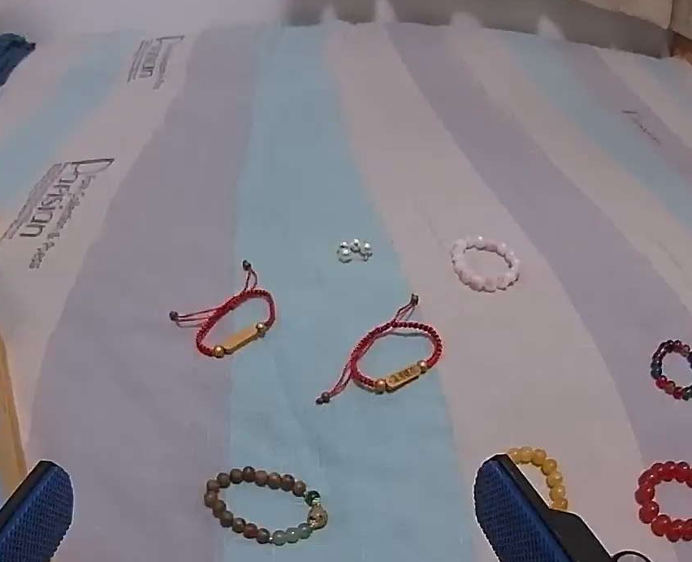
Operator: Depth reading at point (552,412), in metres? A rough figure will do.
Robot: 0.33 metres from the camera.
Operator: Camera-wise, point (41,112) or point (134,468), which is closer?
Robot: Point (134,468) is closest.
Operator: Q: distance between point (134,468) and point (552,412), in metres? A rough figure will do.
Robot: Roughly 0.29 metres.
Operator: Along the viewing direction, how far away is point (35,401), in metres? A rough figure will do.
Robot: Point (35,401) sits about 0.30 metres away.
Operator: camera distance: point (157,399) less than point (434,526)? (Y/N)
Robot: N
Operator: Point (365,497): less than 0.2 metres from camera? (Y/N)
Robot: N
